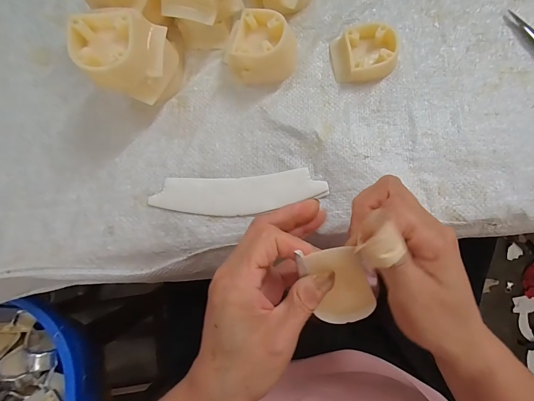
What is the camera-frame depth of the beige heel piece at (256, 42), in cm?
27.2
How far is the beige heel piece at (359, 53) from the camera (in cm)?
28.4
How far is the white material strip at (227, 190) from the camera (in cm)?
27.0
